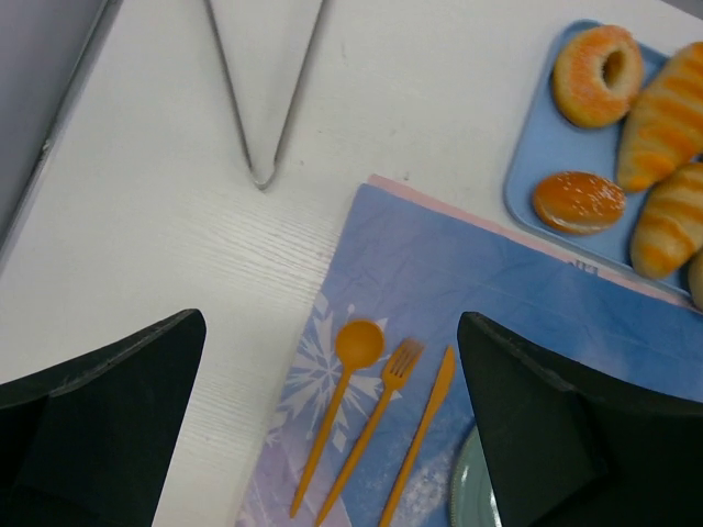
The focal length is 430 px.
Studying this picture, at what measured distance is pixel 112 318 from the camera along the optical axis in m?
0.35

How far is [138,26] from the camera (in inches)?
14.69

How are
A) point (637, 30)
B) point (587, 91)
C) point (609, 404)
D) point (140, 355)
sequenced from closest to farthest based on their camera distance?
point (609, 404) → point (140, 355) → point (587, 91) → point (637, 30)

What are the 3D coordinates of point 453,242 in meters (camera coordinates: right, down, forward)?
(0.097, -0.026, 0.392)

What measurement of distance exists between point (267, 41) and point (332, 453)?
37.0cm

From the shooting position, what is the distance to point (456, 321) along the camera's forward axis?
0.39 m

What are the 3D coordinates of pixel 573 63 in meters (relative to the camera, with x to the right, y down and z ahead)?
(0.209, -0.191, 0.391)

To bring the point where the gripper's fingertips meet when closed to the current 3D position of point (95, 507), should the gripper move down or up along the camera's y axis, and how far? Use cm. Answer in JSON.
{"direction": "down", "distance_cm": 3.2}

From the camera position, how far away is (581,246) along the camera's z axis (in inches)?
15.82

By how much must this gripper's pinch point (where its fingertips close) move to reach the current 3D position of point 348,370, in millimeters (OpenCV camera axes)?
(7, 69, 218)

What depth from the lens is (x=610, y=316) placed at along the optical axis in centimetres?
40.6

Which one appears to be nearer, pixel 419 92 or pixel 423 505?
pixel 423 505

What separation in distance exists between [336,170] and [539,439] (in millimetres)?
327

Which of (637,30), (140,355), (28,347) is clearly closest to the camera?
(140,355)

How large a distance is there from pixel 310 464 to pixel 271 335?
0.11m

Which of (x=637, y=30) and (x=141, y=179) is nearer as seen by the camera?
(x=141, y=179)

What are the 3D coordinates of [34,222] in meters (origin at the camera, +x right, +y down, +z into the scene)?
(-0.259, -0.040, 0.351)

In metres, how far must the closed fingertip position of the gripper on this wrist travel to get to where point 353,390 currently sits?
0.24

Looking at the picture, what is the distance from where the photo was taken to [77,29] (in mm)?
363

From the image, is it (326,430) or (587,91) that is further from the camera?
(587,91)

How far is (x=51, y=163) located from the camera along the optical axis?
14.04 inches

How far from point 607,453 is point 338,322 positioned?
0.31 meters

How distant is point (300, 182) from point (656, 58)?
378 millimetres

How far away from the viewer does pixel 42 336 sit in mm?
344

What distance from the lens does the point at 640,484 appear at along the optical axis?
0.06 m

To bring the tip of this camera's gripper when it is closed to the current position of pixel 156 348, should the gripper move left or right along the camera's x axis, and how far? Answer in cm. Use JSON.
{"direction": "left", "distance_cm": 4.6}

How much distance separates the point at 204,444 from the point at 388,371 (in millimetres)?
164
